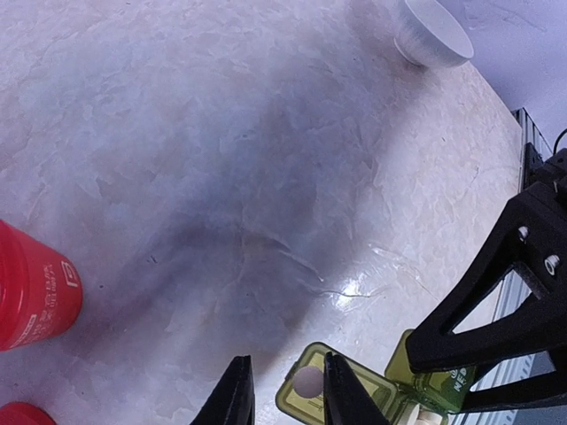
- Along the camera's depth axis, is the red bottle at x=40, y=282 farther or closer than the white bowl at x=431, y=40?
- closer
- If the robot's other arm moved the red bottle at x=40, y=282 into line with this gripper, toward which side of the image would it move it?
- right
- In what sideways direction, relative to this photo, does the white bowl at x=431, y=40 have to be moved to line up with the gripper?
- left
- Vertically in the frame, which direction is the red bottle at x=40, y=282 from the white bowl at x=431, y=40: down or up?
- down
